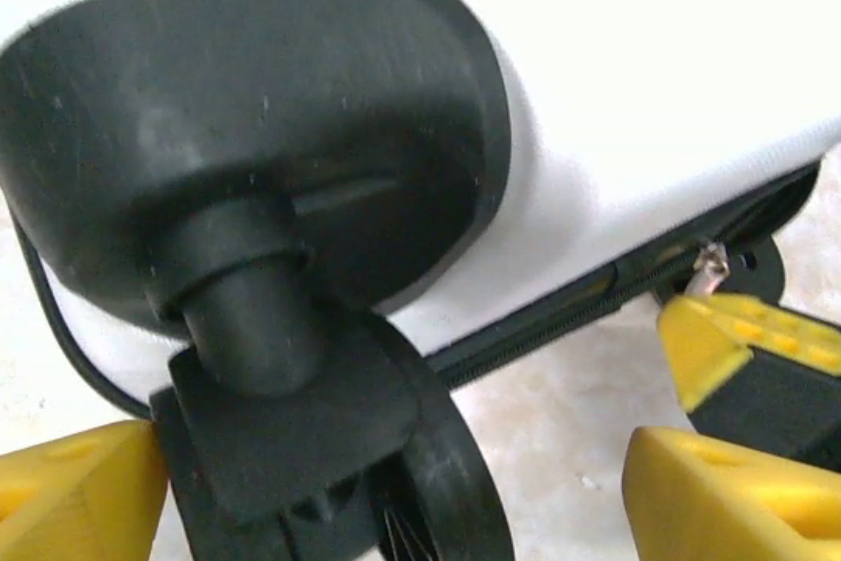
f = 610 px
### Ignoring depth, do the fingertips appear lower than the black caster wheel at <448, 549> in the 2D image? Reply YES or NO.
NO.

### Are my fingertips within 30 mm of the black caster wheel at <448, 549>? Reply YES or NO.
YES.

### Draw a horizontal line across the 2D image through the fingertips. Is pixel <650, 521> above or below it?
Below.

